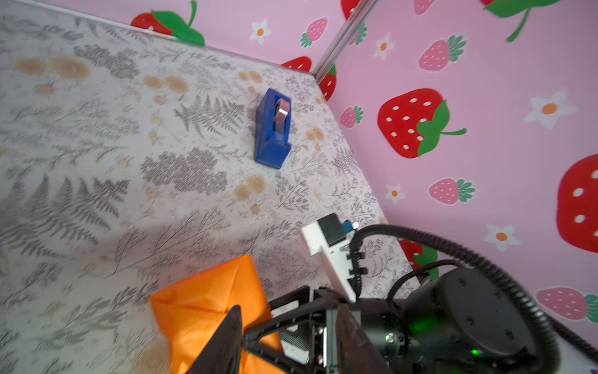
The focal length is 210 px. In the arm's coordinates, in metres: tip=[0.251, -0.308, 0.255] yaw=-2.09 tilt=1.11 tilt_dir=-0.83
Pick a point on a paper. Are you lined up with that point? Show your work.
Paper: pixel (201, 301)
Where the gripper would land if it went straight down: (194, 324)
Error right in the picture: about -0.020 m (measured in the arm's xy plane; from this camera angle, the point appears right of the landing spot)
Error up in the picture: about 0.014 m
Picture right, in the arm's axes = (cos(yaw), sin(yaw)) = (cos(-2.09), sin(-2.09)) = (-0.496, -0.868)
Picture up, in the arm's axes = (-sin(yaw), cos(yaw)) = (0.868, -0.496)
Move = error right * picture right + error up * picture up = -0.020 * (-0.496, -0.868) + 0.014 * (0.868, -0.496) = (0.022, 0.010) m
New position = tip + move = (0.251, -0.308) + (0.022, 0.010) = (0.273, -0.298) m
Distance to move = sqrt(0.022^2 + 0.010^2) = 0.024 m
Lined up (within 0.02 m)? 0.024 >= 0.02, so no
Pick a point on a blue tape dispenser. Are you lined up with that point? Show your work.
Blue tape dispenser: pixel (273, 130)
Where the gripper would land if it went straight down: (194, 324)
Error right in the picture: about 0.067 m
Error up in the picture: about 0.311 m
Picture right, in the arm's axes = (cos(yaw), sin(yaw)) = (cos(-2.09), sin(-2.09)) = (-0.496, -0.868)
Picture up, in the arm's axes = (-sin(yaw), cos(yaw)) = (0.868, -0.496)
Move = error right * picture right + error up * picture up = 0.067 * (-0.496, -0.868) + 0.311 * (0.868, -0.496) = (0.237, -0.212) m
New position = tip + move = (0.251, -0.308) + (0.237, -0.212) = (0.488, -0.520) m
Distance to move = sqrt(0.237^2 + (-0.212)^2) = 0.318 m
Lined up (within 0.02 m)? 0.318 >= 0.02, so no
